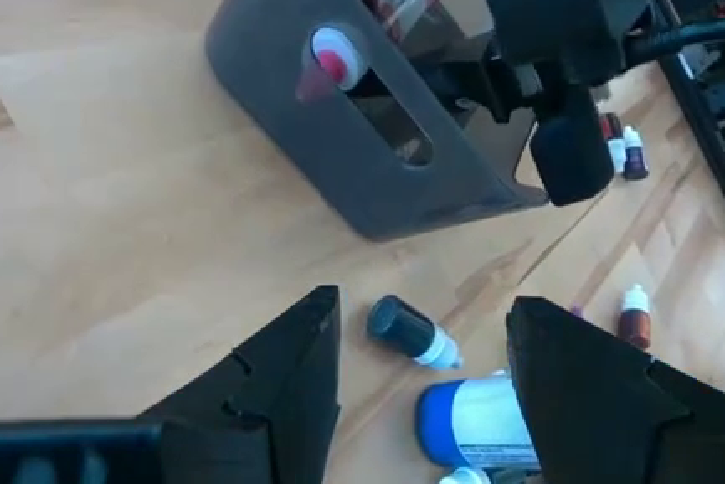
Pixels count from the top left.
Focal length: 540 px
For the desk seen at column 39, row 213 versus the larger white-and-blue bottle seen at column 484, row 424, the deeper object is the larger white-and-blue bottle.
The segment joining the small dark-capped bottle seen at column 409, row 329 and the desk has a length of 139 millimeters.
The larger white-and-blue bottle seen at column 484, row 424 and the pink-tipped bottle seen at column 330, row 61 sit about 143 millimeters from each other.
The small dark-capped bottle seen at column 409, row 329 is approximately 19 millimeters in width.
